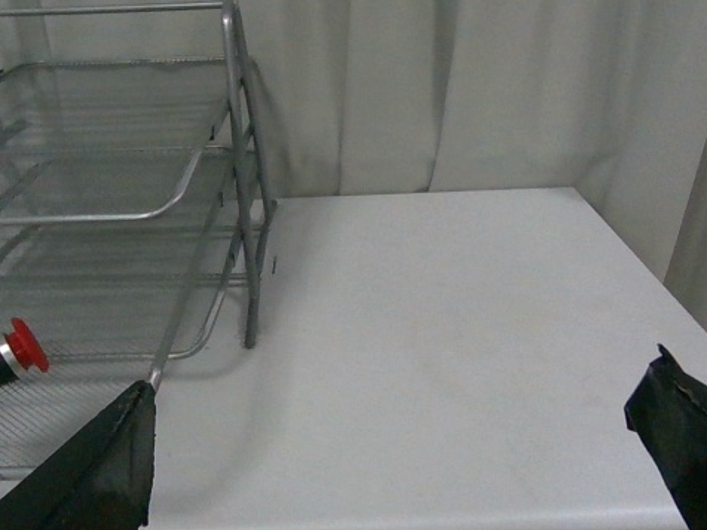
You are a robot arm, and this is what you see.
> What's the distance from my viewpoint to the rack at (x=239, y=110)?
50.3 centimetres.
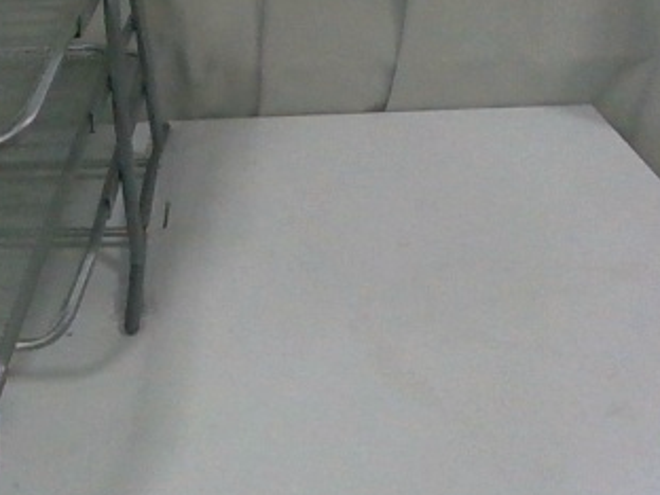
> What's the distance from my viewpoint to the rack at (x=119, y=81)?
50.4 centimetres.
